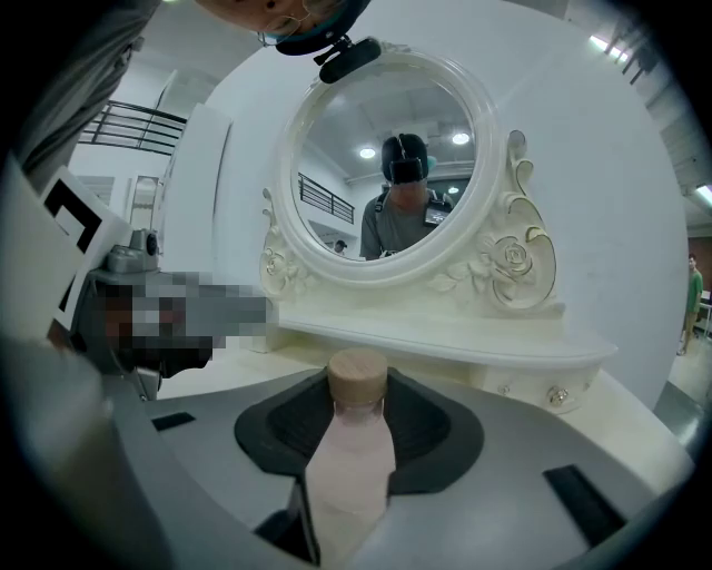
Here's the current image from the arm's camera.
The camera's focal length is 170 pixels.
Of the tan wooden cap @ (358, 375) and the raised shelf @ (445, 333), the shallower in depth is the tan wooden cap.
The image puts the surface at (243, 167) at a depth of 21 in.
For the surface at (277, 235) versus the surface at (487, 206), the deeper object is the surface at (277, 235).
